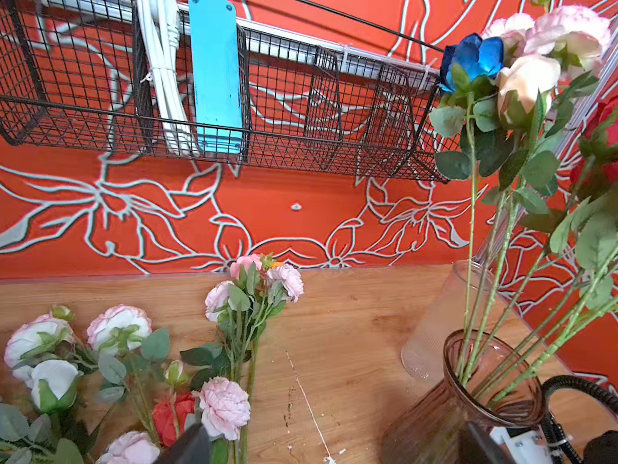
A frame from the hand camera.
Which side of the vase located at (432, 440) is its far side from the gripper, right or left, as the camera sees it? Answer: right
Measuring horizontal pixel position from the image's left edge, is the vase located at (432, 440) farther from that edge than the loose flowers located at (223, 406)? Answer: yes
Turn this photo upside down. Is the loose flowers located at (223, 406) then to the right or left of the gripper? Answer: right
